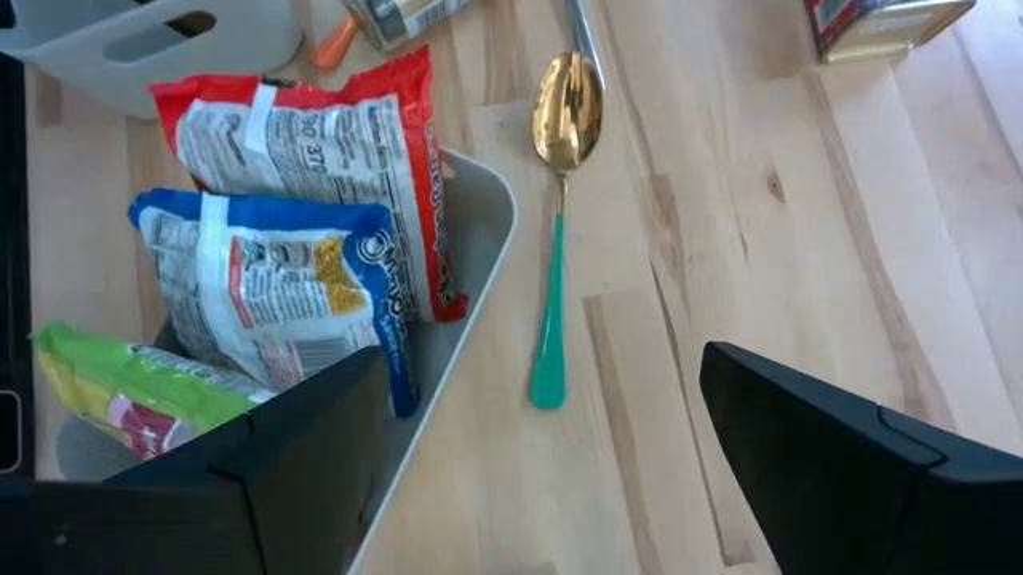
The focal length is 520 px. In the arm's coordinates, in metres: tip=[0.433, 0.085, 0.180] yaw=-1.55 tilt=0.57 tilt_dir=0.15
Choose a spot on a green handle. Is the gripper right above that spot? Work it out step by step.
Green handle: at (549, 364)
Where the gripper would land: (554, 387)
Offset right in the image ≈ -0.003 m
Offset up in the image ≈ 0.012 m
Image right, in the arm's axes = (cos(yaw), sin(yaw)) = (cos(-1.55), sin(-1.55)) = (0.021, -1.000)
Image up, in the arm's axes = (-sin(yaw), cos(yaw)) = (1.000, 0.021)
Move = offset right × image right + offset up × image up = -0.003 × (0.021, -1.000) + 0.012 × (1.000, 0.021) = (0.012, 0.003) m
Goal = tip + move = (0.433, 0.085) + (0.012, 0.003) = (0.445, 0.088) m
Distance to move = √(0.012² + 0.003²) = 0.012 m
Lined up (within 0.02 m)? 0.012 < 0.02, so yes
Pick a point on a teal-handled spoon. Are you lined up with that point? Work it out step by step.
Teal-handled spoon: at (569, 95)
Where the gripper would land: (554, 387)
Offset right in the image ≈ 0.010 m
Offset up in the image ≈ 0.159 m
Image right, in the arm's axes = (cos(yaw), sin(yaw)) = (cos(-1.55), sin(-1.55)) = (0.021, -1.000)
Image up, in the arm's axes = (-sin(yaw), cos(yaw)) = (1.000, 0.021)
Move = offset right × image right + offset up × image up = 0.010 × (0.021, -1.000) + 0.159 × (1.000, 0.021) = (0.159, -0.007) m
Goal = tip + move = (0.433, 0.085) + (0.159, -0.007) = (0.592, 0.078) m
Distance to move = √(0.159² + (-0.007)²) = 0.159 m
Lined up (within 0.02 m)? 0.159 ≥ 0.02, so no
